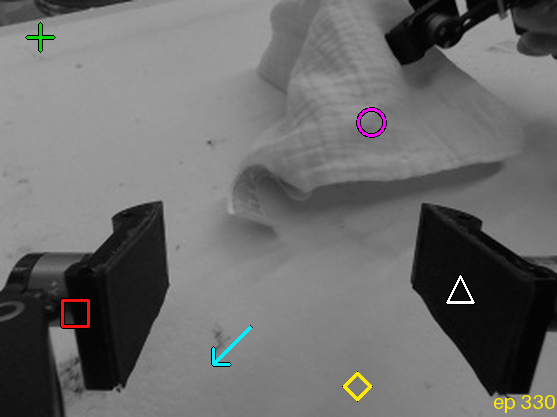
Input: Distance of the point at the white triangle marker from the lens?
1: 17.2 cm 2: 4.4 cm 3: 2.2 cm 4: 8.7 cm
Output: 4
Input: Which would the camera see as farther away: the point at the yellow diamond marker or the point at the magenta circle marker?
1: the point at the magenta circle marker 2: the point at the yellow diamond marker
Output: 1
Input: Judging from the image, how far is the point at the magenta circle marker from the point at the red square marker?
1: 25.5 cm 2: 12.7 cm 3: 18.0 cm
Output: 3
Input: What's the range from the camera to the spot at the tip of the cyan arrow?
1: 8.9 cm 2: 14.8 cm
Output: 2
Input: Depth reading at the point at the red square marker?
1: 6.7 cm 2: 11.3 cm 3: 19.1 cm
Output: 1
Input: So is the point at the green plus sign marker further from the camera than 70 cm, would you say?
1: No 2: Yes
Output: 1
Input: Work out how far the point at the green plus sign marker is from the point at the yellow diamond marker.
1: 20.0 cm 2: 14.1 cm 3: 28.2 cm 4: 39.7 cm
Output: 4
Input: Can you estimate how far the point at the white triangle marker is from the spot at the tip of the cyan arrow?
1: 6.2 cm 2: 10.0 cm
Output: 2
